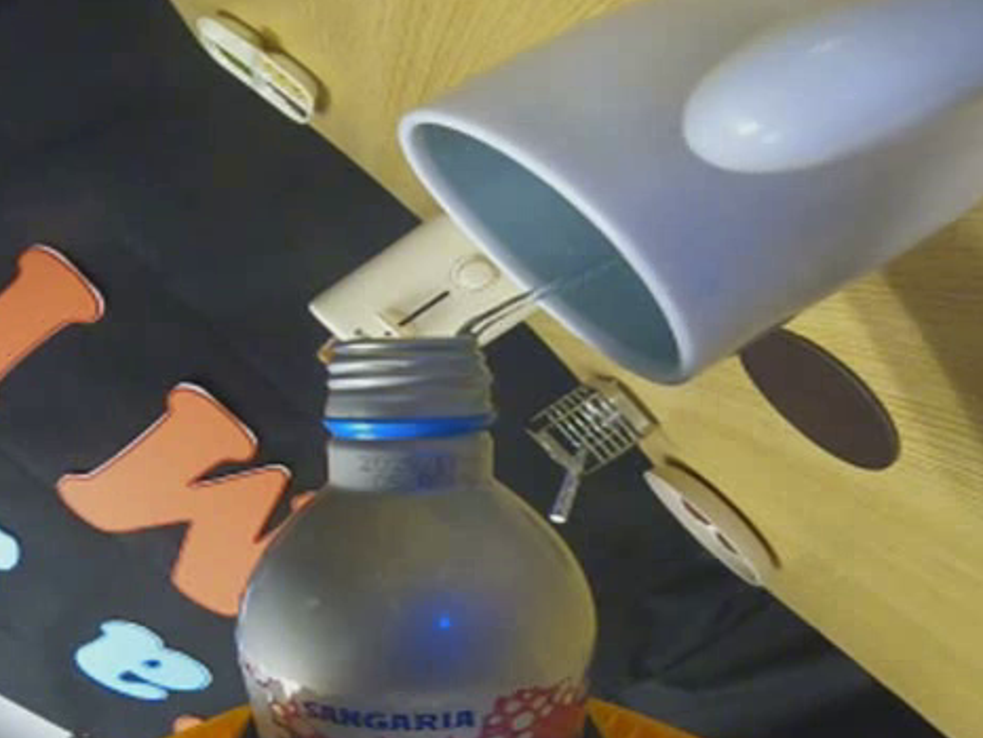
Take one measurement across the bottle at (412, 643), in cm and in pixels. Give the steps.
Physical size ≈ 5.7 cm
Edges: (237, 643), (593, 643)
Size in the image = 593 - 237 = 356 px
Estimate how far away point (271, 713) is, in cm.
10.6
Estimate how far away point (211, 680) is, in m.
0.913
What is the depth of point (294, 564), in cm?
10.5
